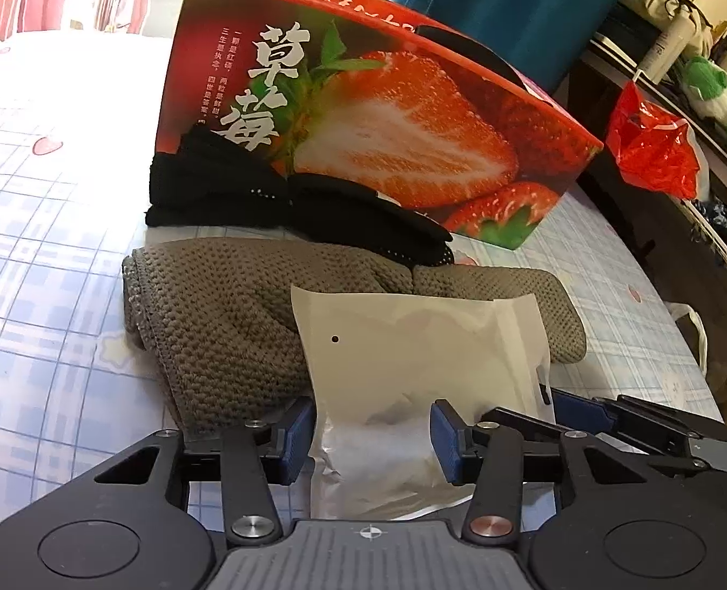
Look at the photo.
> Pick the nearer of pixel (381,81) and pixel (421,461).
pixel (421,461)
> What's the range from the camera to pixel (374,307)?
18.1 cm
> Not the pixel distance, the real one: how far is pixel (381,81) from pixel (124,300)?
17.9 cm
